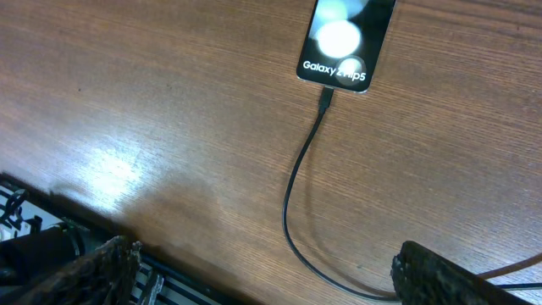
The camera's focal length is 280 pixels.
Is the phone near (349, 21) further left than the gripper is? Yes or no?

No

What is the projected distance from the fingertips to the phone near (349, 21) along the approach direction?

Approximately 8.3in

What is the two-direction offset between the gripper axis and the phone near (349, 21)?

Right by 2.9in, then up by 3.0in

